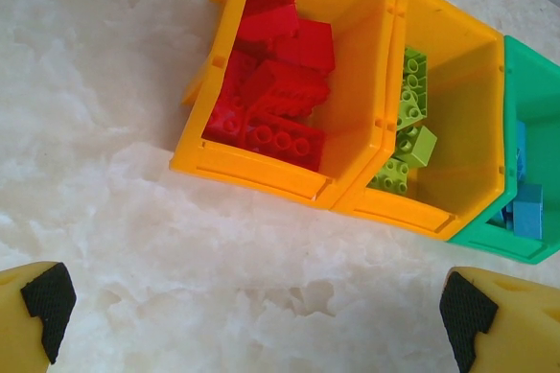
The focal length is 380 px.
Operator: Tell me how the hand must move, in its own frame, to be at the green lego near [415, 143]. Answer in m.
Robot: 0.136 metres to the right, 0.066 metres down and 0.220 metres forward
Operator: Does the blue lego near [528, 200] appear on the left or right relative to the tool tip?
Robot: right
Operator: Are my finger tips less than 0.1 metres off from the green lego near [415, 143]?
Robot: no
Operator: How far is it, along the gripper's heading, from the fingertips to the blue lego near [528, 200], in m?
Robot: 0.199 metres
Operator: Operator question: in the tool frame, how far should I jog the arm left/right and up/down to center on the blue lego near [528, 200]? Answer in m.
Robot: 0.234 metres to the right and 0.110 metres down
